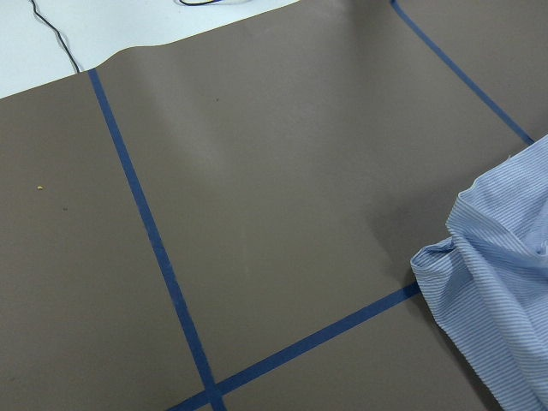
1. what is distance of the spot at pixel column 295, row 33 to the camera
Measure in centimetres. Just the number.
51.1
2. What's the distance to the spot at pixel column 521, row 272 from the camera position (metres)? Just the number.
0.341
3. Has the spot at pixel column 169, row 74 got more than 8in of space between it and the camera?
Yes
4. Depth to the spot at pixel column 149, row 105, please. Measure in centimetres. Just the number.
45.6
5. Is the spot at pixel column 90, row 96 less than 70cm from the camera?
Yes
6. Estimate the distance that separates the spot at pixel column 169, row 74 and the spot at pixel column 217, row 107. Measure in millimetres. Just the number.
80
